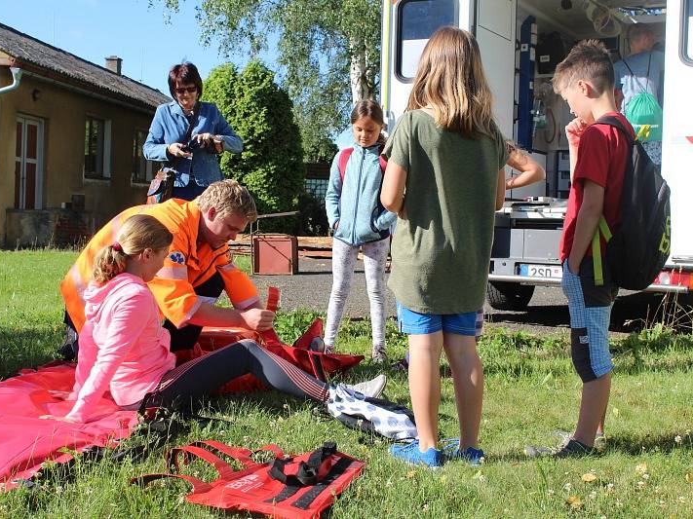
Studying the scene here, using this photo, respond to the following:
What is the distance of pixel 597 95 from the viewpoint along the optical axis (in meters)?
3.36

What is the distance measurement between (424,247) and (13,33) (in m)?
20.3

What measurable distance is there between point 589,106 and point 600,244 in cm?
59

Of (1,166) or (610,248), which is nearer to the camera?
(610,248)

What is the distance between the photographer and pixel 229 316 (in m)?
3.86

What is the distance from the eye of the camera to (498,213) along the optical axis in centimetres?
739

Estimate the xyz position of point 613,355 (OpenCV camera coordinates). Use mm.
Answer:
(1805, 652, 5458)

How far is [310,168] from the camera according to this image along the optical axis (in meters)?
25.7

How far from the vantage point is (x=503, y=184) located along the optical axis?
3242mm

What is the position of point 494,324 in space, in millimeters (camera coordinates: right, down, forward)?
(1360, 600, 7397)

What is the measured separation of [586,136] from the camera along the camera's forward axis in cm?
319

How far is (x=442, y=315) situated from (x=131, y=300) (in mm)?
1311

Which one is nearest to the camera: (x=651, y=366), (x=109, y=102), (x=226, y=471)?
(x=226, y=471)

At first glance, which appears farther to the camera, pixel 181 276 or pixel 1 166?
pixel 1 166

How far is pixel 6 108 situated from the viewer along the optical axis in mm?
15837

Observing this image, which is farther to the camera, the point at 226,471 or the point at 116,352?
the point at 116,352

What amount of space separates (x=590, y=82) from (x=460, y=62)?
68cm

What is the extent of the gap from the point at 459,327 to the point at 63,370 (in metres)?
2.20

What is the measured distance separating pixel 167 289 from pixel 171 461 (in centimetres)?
110

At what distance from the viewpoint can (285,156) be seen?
65.3 ft

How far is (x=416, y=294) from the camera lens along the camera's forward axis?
3.01 metres

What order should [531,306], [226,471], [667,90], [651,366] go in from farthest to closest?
[531,306], [667,90], [651,366], [226,471]

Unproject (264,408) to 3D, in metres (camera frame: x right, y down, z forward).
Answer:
(-0.38, 0.70, 3.74)
